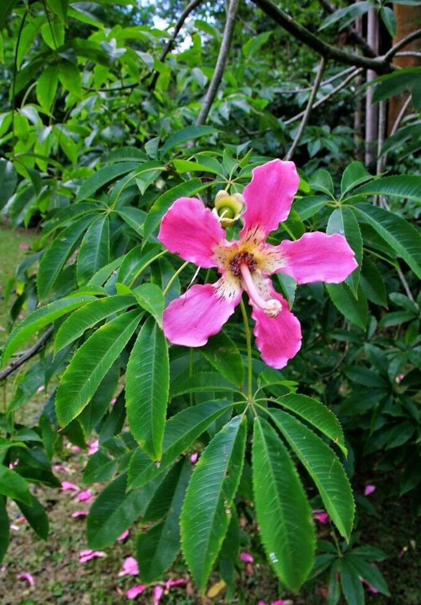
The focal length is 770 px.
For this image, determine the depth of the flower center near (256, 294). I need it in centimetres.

Depth: 54.5 centimetres.

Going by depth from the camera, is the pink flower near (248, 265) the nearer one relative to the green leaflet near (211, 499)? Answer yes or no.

no

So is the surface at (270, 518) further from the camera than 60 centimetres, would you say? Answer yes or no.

no

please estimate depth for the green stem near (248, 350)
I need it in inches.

Estimated at 20.9 inches.

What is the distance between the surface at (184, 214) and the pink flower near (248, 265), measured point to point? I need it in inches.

~2.9 inches

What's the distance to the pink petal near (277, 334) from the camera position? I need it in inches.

It's 22.1 inches away.

